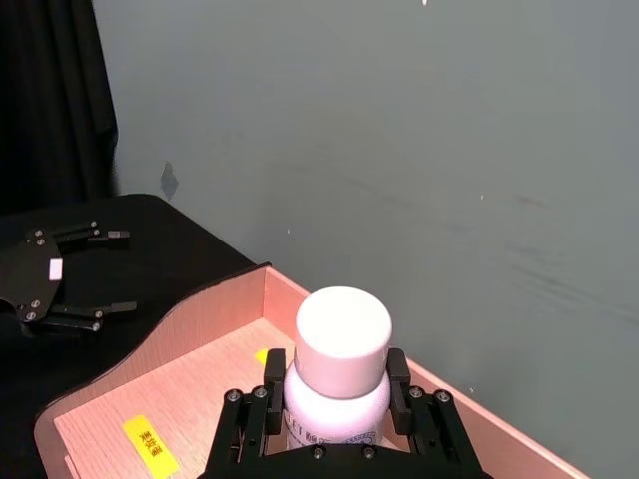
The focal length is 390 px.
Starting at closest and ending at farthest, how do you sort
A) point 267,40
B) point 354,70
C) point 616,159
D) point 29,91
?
1. point 616,159
2. point 354,70
3. point 267,40
4. point 29,91

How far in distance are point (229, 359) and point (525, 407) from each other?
0.280 meters

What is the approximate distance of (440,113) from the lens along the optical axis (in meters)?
0.350

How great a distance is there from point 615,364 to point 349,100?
1.099 feet

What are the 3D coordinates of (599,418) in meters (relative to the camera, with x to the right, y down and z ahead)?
(0.235, 0.149, 0.324)

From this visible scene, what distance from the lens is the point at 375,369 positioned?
132 millimetres

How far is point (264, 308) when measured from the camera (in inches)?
14.06

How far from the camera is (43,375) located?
378 millimetres

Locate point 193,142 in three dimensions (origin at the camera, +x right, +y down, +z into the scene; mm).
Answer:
(-209, -165, 662)

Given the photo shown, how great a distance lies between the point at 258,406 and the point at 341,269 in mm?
363

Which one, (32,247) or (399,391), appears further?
(32,247)

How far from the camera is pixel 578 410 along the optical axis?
0.334m

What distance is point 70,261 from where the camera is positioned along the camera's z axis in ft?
1.813

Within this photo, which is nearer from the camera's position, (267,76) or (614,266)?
(614,266)

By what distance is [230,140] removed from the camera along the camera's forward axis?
587mm

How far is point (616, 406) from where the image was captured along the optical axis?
31.3 centimetres

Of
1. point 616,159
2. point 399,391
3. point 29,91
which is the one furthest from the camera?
point 29,91

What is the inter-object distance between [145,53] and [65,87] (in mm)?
226

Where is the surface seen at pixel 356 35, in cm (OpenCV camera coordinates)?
(4.0, -20.3, 38.8)

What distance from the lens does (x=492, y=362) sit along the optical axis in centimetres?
38.0

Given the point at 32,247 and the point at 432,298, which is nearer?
the point at 32,247

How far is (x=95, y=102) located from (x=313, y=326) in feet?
2.909

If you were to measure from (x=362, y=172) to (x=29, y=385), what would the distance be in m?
0.389
